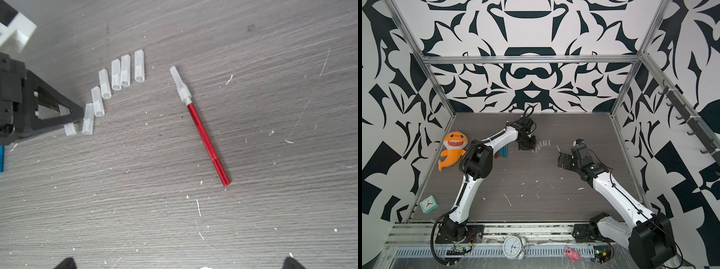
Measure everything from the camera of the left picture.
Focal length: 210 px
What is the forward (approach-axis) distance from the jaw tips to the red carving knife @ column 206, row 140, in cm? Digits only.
14.5
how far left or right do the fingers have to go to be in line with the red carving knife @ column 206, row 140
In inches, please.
right 1.0
